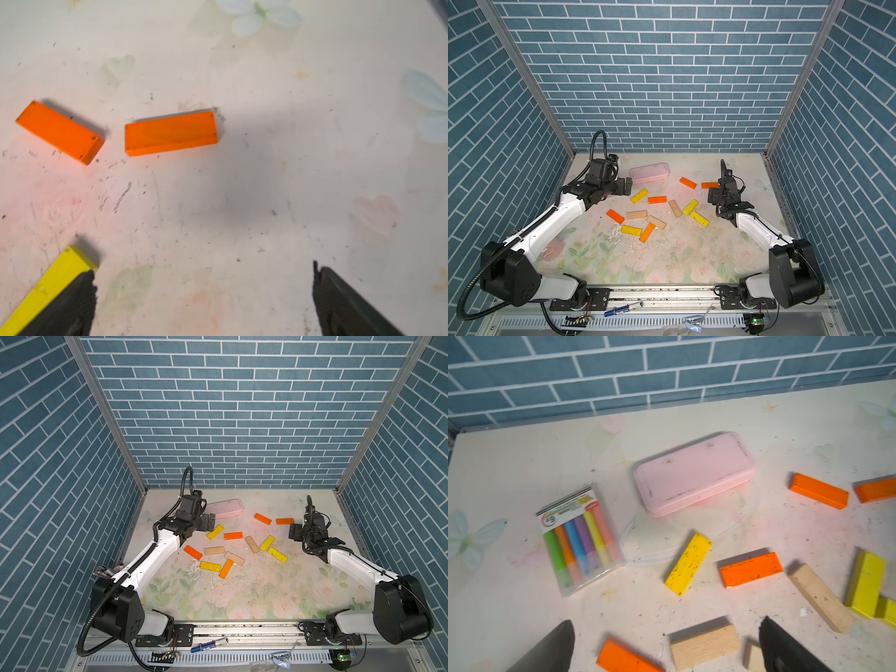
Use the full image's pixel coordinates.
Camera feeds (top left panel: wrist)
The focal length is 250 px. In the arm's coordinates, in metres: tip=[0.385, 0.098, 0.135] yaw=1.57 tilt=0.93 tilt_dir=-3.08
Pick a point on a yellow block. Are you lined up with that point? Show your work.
Yellow block: pixel (39, 298)
Going straight down, the gripper lands at: (210, 275)
Gap right in the image ≈ -0.134 m
Gap up in the image ≈ -0.016 m
Image right, in the arm's axes = (cos(yaw), sin(yaw)) = (cos(1.57), sin(1.57)) = (0.001, 1.000)
Image up, in the arm's axes = (-sin(yaw), cos(yaw)) = (-1.000, 0.001)
Move = gap right * image right + gap up * image up = -0.134 * (0.001, 1.000) + (-0.016) * (-1.000, 0.001) = (0.016, -0.134) m
New position = tip + move = (0.385, 0.098) + (0.016, -0.134) = (0.401, -0.036) m
Length of the move = sqrt(0.016^2 + (-0.134)^2) = 0.135 m
Lined up (within 0.02 m)? 0.135 >= 0.02, so no
